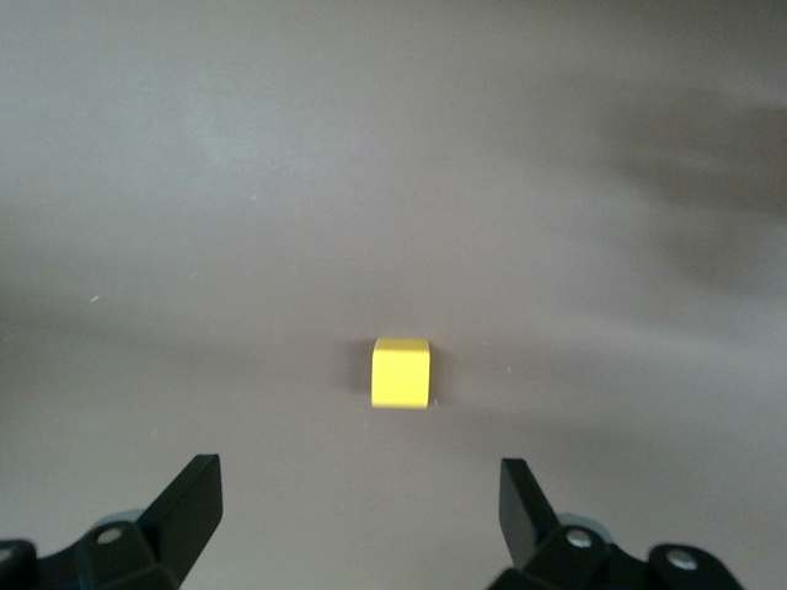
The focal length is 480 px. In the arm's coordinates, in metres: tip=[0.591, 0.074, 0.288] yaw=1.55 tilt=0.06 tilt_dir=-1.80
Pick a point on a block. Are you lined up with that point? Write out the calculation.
Block: at (400, 359)
Going straight down, the gripper lands at: (400, 327)
Error right in the picture ≈ 0.001 m
Error up in the picture ≈ -0.019 m
Picture right, in the arm's axes = (cos(yaw), sin(yaw)) = (cos(1.55), sin(1.55)) = (0.021, 1.000)
Picture up, in the arm's axes = (-sin(yaw), cos(yaw)) = (-1.000, 0.021)
Move = error right × picture right + error up × picture up = 0.001 × (0.021, 1.000) + (-0.019) × (-1.000, 0.021) = (0.019, 0.001) m
Goal = tip + move = (0.591, 0.074) + (0.019, 0.001) = (0.610, 0.075) m
Distance to move = √(0.019² + 0.001²) = 0.019 m
Lined up (within 0.02 m)? 0.019 < 0.02, so yes
